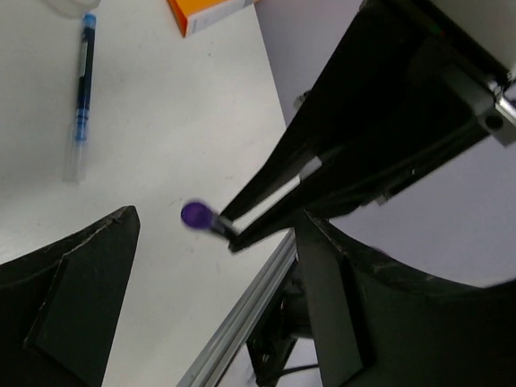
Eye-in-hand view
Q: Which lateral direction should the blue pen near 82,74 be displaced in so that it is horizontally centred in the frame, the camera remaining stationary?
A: right
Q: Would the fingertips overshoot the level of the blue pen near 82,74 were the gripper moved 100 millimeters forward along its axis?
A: Nope
